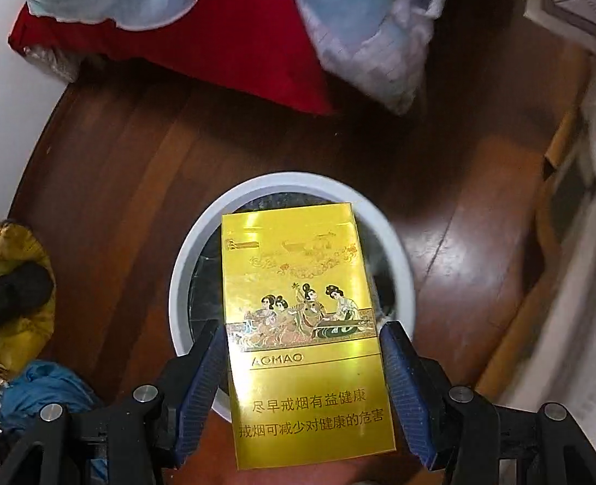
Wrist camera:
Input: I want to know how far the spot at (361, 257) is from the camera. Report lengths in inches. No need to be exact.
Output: It's about 5 in away.
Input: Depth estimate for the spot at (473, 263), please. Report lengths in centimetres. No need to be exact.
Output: Roughly 49 cm from the viewpoint.
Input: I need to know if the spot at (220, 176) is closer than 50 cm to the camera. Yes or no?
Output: No
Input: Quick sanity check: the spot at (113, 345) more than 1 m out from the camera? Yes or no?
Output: No
